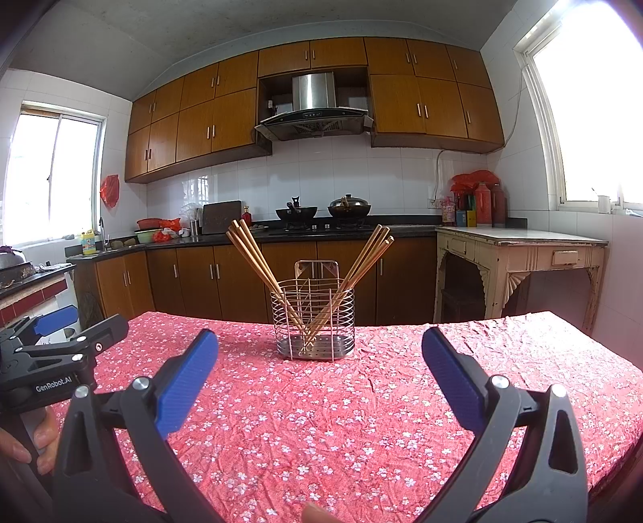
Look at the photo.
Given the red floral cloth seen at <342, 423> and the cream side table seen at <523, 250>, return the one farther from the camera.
The cream side table is farther.
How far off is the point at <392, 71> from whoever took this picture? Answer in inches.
Estimated at 57.5 in.
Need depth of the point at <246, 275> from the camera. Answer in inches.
The depth is 66.5 in.
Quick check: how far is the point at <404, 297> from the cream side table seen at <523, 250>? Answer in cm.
Looks like 97.3 cm.
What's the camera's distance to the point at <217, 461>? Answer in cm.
The depth is 19.3 cm.
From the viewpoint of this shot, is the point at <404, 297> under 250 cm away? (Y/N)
Y
